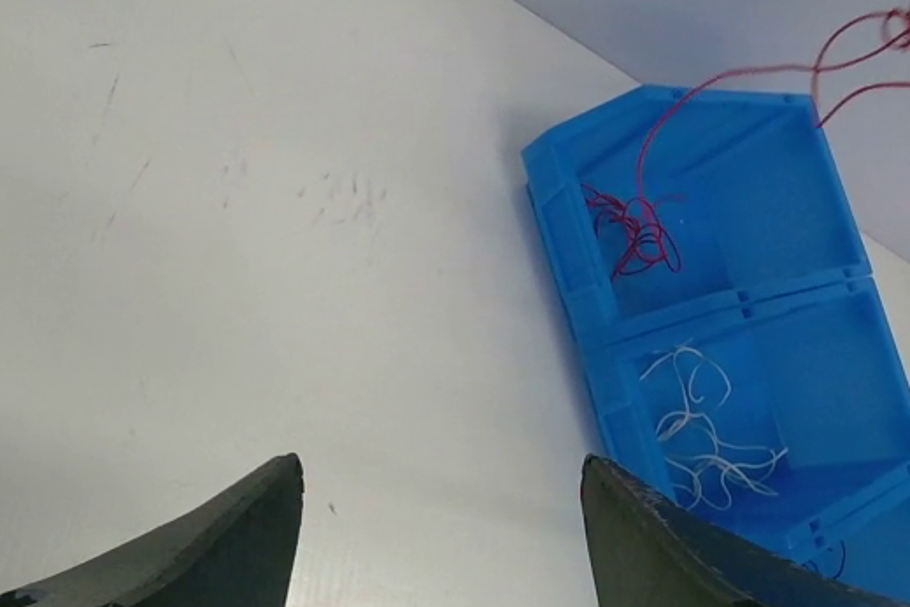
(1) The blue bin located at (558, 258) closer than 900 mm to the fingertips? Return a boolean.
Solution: true
